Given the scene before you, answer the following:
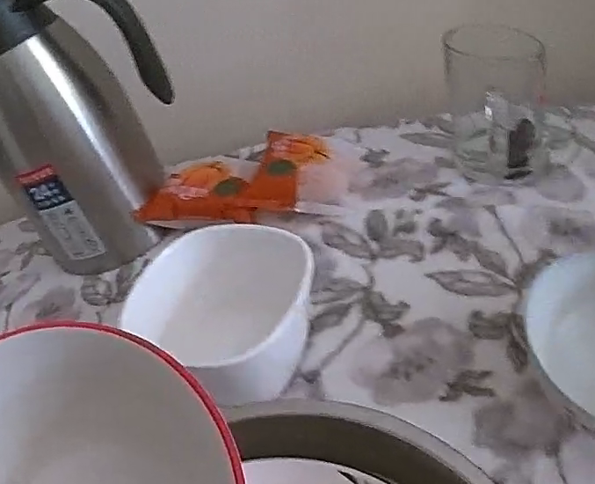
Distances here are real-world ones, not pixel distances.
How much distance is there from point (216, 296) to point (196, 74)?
0.273 metres

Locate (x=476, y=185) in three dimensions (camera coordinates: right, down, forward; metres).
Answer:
(0.148, -0.054, 0.435)

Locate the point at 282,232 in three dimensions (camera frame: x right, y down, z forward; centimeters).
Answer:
(-0.9, -0.6, 33.3)

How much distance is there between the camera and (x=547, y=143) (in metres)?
0.467

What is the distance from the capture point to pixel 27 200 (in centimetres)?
40.5

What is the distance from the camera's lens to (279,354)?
0.283 metres

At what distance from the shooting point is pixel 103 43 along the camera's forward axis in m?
0.495

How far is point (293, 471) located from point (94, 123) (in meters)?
0.306

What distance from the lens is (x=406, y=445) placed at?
0.211 metres

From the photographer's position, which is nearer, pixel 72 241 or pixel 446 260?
pixel 446 260

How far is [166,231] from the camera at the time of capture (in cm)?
47.1

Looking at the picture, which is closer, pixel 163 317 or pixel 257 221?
pixel 163 317

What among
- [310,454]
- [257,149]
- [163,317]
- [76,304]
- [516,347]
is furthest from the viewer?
[257,149]

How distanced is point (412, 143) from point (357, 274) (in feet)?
0.593

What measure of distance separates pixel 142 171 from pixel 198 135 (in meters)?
0.141

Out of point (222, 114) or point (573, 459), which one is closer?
point (573, 459)

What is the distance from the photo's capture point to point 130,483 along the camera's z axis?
0.460 ft

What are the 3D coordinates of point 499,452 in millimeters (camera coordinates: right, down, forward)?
(112, 104, 260)

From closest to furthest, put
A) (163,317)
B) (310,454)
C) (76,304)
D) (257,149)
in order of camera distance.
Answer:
1. (310,454)
2. (163,317)
3. (76,304)
4. (257,149)

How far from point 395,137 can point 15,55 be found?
335 mm

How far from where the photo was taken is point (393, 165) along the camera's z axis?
47.5 cm

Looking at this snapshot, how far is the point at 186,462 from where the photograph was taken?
0.127 metres

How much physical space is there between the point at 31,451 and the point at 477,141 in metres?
0.387
